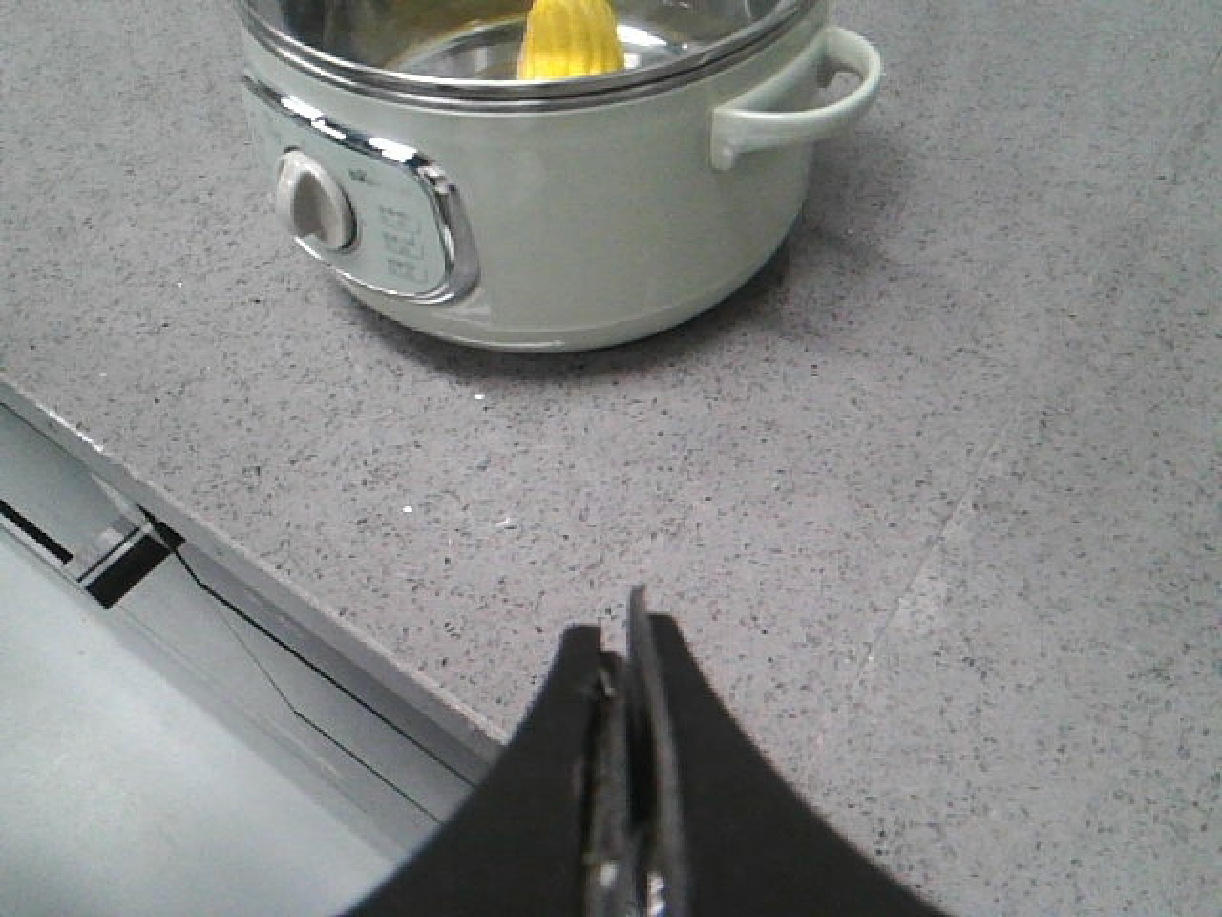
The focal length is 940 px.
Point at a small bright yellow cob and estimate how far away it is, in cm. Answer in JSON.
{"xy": [566, 39], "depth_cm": 41.8}
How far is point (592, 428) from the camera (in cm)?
39.7
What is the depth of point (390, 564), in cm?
35.9
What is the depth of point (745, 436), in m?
0.39
